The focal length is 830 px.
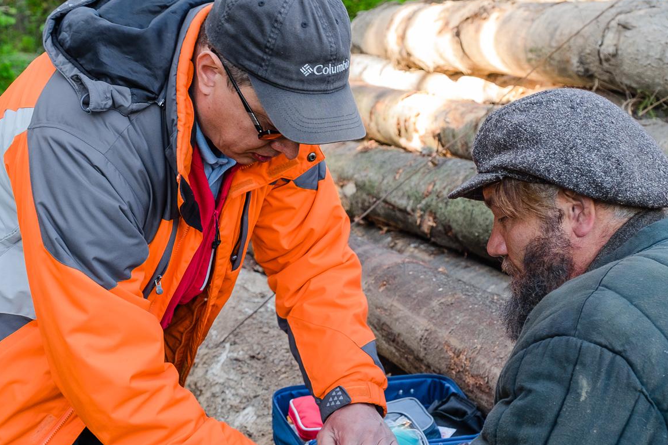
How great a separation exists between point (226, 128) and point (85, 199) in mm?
446

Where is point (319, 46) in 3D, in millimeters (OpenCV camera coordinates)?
(-36, -440, 2110)

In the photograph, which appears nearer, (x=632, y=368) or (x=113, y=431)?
(x=632, y=368)

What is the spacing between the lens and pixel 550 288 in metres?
2.04

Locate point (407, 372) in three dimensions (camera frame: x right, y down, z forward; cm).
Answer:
(36, 75, 412)

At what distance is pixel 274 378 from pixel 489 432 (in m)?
2.35

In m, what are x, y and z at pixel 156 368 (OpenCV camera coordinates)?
(-0.45, 0.37, 2.09)

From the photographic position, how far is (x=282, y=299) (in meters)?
2.90

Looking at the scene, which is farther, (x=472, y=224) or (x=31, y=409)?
(x=472, y=224)

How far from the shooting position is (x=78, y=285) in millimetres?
1932

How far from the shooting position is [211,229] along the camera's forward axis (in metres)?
2.35

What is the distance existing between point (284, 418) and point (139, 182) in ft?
4.21

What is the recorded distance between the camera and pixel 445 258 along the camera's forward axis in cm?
493

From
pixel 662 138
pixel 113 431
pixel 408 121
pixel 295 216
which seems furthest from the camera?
pixel 408 121

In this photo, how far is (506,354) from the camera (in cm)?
335

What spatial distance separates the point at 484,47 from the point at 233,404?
11.2 ft

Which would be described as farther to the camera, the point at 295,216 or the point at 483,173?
the point at 295,216

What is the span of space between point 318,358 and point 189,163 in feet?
2.93

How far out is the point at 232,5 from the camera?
212 centimetres

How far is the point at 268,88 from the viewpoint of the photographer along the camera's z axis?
6.99ft

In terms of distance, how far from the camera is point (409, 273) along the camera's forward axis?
14.0 ft

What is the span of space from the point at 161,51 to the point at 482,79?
4499mm

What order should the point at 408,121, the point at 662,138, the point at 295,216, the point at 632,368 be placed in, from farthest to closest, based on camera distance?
the point at 408,121, the point at 662,138, the point at 295,216, the point at 632,368
